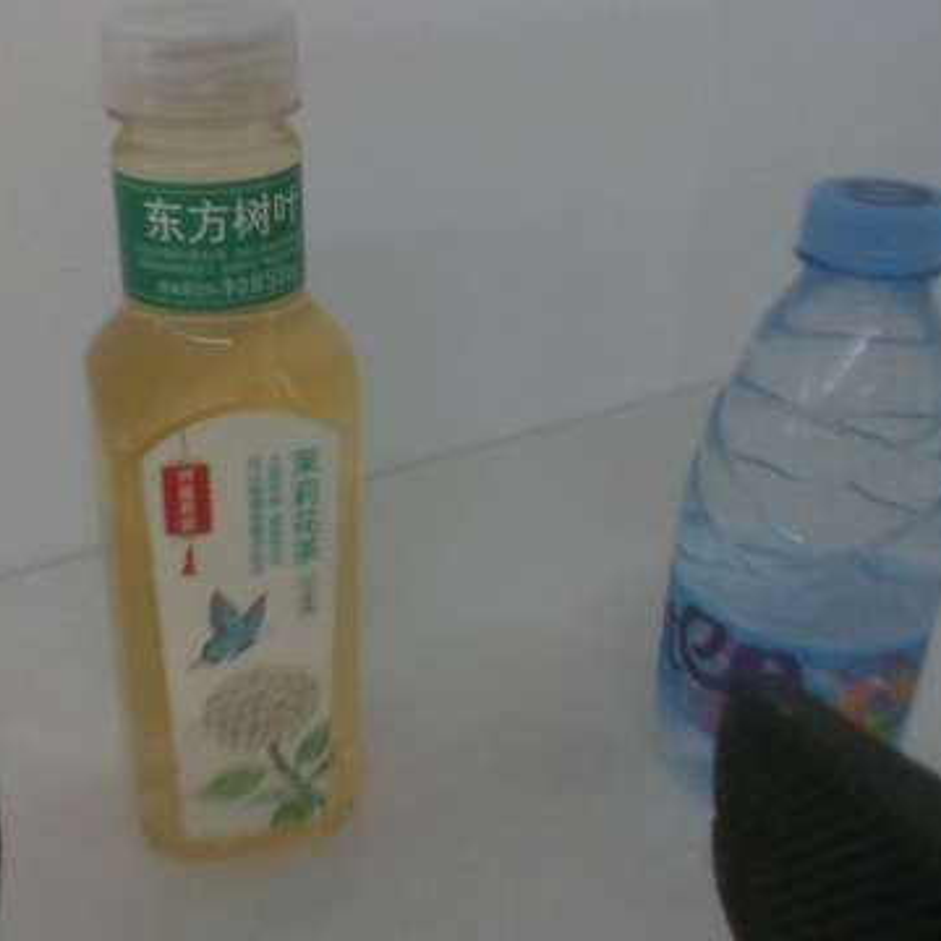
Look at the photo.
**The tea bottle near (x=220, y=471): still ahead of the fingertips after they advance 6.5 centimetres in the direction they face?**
yes

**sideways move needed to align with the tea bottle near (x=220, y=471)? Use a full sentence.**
To be in line with the tea bottle near (x=220, y=471), the fingertips should slide 2.3 centimetres to the left.

